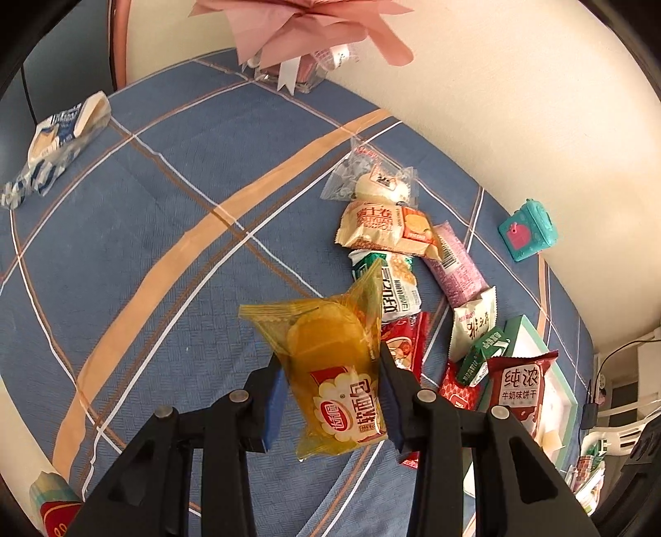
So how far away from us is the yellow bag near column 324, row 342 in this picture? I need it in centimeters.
10.0 cm or so.

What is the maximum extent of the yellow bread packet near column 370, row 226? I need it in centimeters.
Estimated 9.1 cm.

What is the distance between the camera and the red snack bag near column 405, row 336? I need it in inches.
I'd say 7.0 in.

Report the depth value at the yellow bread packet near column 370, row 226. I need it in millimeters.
About 214 mm.

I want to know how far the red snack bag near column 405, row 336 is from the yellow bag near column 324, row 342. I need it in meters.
Approximately 0.097 m.

